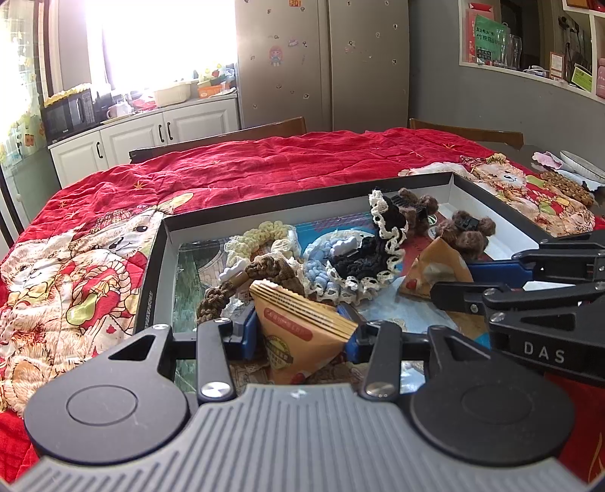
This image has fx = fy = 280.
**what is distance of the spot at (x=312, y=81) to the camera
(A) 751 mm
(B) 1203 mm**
B

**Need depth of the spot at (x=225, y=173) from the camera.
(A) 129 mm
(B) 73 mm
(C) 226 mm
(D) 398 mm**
D

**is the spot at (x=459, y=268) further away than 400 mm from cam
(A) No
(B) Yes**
A

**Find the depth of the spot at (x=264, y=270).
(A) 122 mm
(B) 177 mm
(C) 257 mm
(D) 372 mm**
B

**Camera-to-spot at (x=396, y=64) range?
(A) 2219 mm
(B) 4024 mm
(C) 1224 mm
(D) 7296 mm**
C

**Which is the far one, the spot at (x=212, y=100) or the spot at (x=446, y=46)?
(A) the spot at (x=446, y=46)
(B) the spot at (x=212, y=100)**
B

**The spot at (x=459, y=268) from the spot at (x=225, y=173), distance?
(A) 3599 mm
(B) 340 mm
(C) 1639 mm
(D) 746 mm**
B

